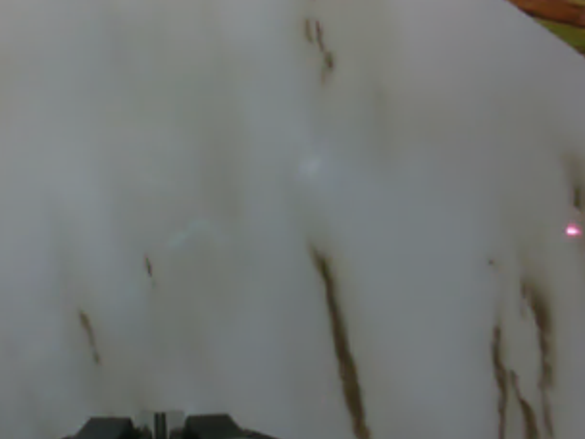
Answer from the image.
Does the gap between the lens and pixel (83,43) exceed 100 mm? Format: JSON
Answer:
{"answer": true}
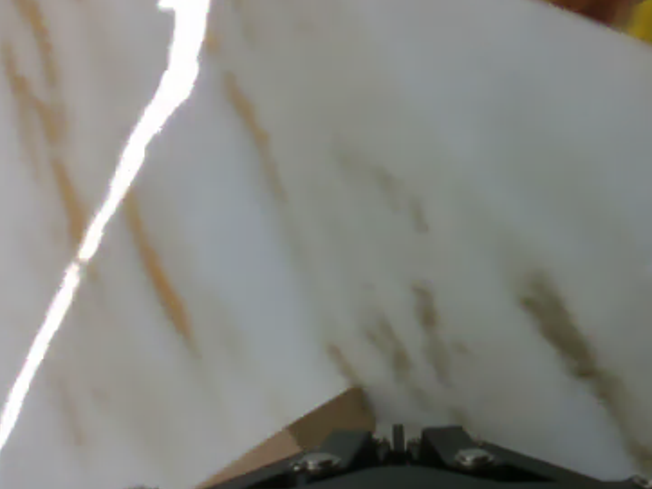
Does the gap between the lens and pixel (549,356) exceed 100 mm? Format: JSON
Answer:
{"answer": true}
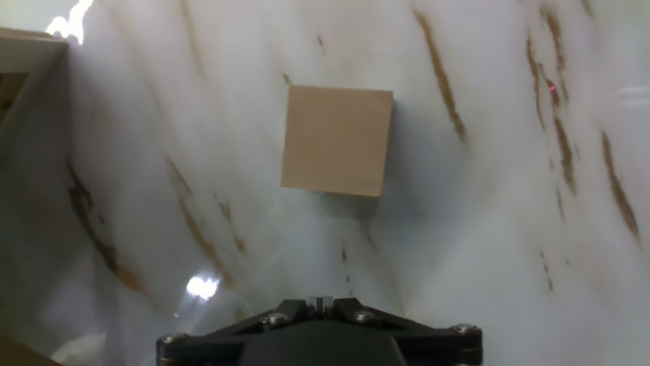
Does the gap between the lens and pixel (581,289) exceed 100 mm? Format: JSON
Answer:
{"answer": true}
